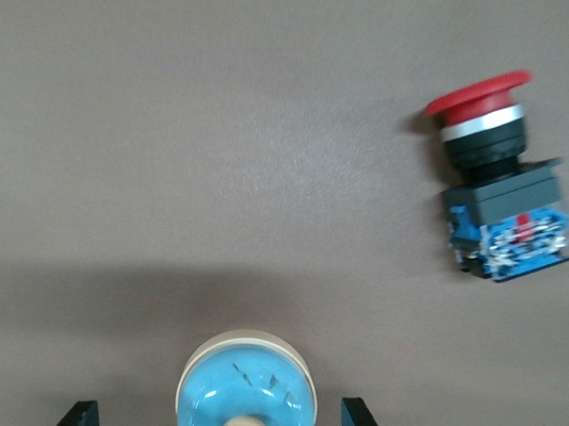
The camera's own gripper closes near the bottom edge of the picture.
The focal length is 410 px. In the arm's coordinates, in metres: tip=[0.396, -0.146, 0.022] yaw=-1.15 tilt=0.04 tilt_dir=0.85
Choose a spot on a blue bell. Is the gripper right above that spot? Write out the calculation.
Blue bell: at (245, 423)
Spot straight below the gripper: (220, 407)
Gap right in the picture ≈ 0.010 m
Gap up in the picture ≈ -0.002 m
Picture right, in the arm's axes = (cos(yaw), sin(yaw)) = (cos(-1.15), sin(-1.15)) = (0.408, -0.913)
Picture up, in the arm's axes = (-sin(yaw), cos(yaw)) = (0.913, 0.408)
Move = gap right · picture right + gap up · picture up = 0.010 · (0.408, -0.913) + (-0.002) · (0.913, 0.408) = (0.002, -0.010) m
New position = tip + move = (0.396, -0.146) + (0.002, -0.010) = (0.398, -0.156) m
Length of the move = √(0.002² + (-0.010)²) = 0.010 m
Lined up (within 0.02 m)? 0.010 < 0.02, so yes
